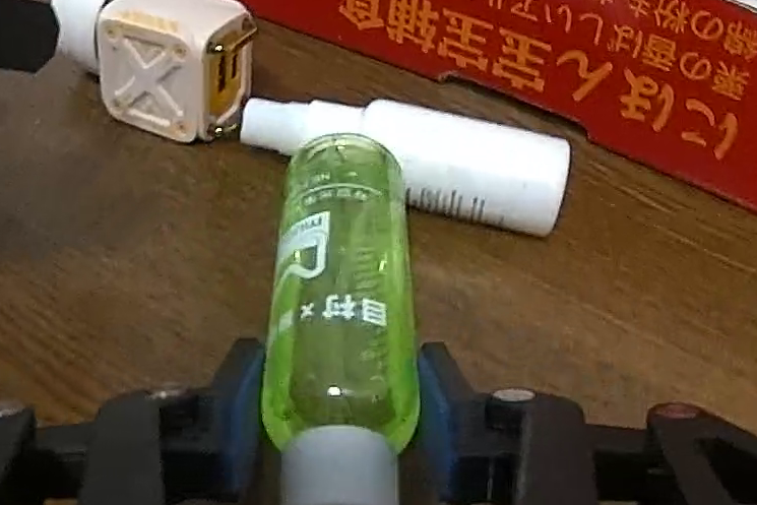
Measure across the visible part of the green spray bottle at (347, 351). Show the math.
Physical size ≈ 2.7 cm
Edge pixels: (267, 351), (415, 351)
Size in the image = 415 - 267 = 148 px
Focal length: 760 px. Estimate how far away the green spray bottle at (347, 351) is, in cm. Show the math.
Depth = focal length * physical size / size in the image = 760 * 2.7 / 148 = 13.9 cm
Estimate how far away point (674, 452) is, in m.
0.078
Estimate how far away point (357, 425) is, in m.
0.120
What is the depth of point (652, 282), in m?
0.210
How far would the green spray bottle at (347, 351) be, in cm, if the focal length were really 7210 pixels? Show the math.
Depth = focal length * physical size / size in the image = 7210 * 2.7 / 148 = 131.5 cm
